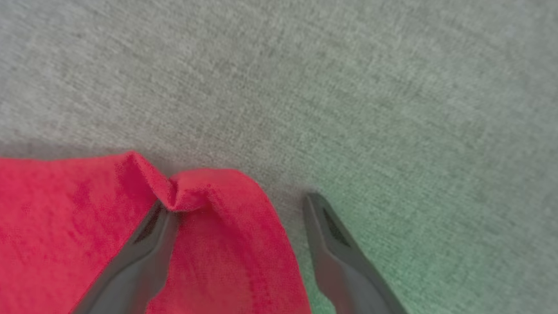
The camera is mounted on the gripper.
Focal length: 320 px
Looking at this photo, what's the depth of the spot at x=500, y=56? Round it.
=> About 10 centimetres.
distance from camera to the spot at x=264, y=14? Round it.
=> About 9 centimetres.
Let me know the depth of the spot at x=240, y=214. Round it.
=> About 9 centimetres.
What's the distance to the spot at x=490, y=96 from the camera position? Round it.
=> About 10 centimetres.
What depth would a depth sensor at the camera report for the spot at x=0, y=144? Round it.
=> About 9 centimetres.
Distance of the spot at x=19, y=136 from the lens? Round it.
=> About 9 centimetres.
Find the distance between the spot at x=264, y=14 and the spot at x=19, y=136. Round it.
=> About 8 centimetres.
